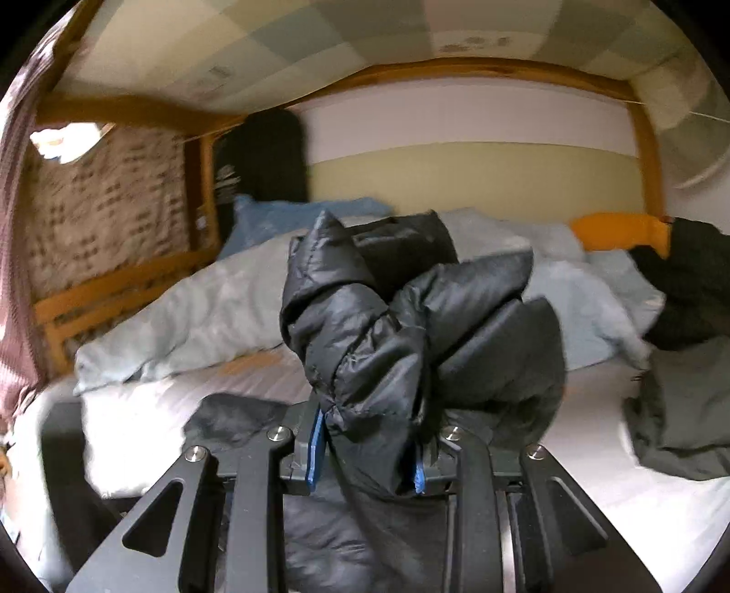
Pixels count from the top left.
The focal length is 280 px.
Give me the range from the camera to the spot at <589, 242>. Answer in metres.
Around 0.653 metres.

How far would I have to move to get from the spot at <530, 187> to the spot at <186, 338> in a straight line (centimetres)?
Around 119.0 centimetres.

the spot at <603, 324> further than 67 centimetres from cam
No.

